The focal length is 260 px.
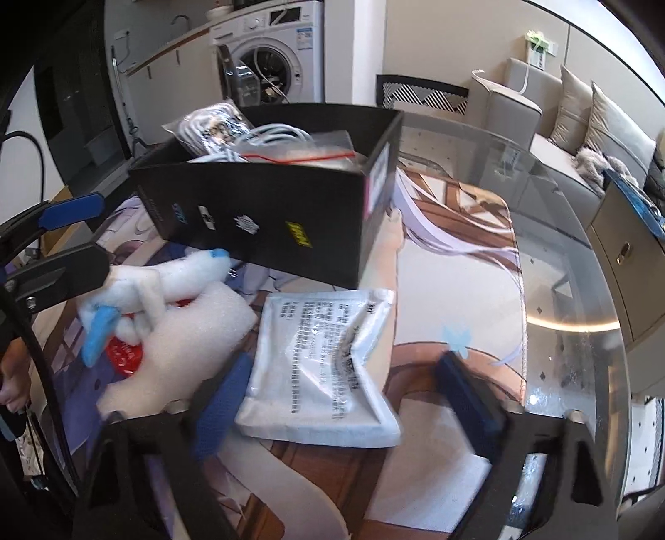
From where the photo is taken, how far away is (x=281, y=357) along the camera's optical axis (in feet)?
0.38

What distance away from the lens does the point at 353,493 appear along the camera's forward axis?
8.4 centimetres

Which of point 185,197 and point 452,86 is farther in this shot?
point 452,86

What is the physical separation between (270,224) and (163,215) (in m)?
0.10

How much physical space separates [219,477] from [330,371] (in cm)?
7.8

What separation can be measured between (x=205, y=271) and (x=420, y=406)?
0.12m

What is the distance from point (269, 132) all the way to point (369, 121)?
7.6 cm

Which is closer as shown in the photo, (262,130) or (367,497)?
(367,497)

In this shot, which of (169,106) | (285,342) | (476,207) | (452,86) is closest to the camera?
(285,342)

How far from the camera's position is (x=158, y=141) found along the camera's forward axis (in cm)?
143.2

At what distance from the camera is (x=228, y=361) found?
9.5 centimetres

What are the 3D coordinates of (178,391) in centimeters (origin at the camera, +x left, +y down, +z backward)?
(7.4, 4.6, -8.8)

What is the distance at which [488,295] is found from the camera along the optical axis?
0.476 ft

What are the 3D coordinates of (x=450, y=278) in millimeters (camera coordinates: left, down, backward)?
(-67, -6, -153)

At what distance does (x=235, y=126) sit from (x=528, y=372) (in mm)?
277

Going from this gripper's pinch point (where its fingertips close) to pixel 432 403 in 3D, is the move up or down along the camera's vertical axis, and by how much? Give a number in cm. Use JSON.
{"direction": "down", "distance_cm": 1.9}

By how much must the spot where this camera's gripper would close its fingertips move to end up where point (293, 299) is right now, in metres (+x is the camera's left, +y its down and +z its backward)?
(0.030, -0.030, -0.011)

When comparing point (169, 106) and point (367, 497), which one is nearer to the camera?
point (367, 497)

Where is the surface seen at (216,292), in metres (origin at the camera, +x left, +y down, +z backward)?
(0.061, 0.002, -0.110)

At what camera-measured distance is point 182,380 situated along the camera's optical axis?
9.0cm

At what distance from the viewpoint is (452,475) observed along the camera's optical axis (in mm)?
85

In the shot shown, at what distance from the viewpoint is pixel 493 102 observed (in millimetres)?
516

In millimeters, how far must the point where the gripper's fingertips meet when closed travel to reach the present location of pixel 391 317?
33

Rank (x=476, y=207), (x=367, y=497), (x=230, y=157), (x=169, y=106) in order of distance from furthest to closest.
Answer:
(x=169, y=106)
(x=476, y=207)
(x=230, y=157)
(x=367, y=497)

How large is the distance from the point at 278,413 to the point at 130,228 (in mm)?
253

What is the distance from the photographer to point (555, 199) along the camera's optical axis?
244 millimetres

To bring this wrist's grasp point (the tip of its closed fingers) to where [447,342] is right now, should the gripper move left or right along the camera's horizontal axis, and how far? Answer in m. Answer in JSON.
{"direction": "right", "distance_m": 0.054}
